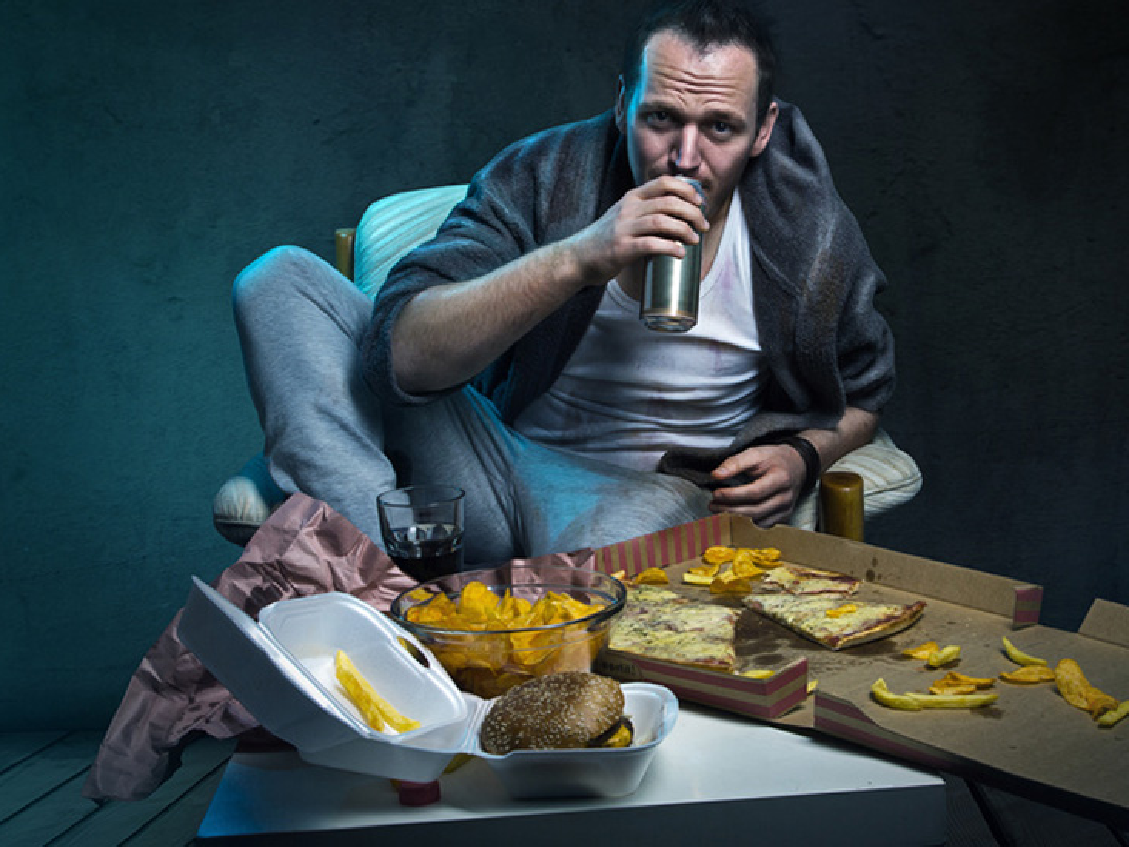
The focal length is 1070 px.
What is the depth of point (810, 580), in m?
1.28
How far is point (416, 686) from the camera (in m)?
0.79
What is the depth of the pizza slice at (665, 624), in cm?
107.6
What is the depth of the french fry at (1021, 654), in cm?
105.5
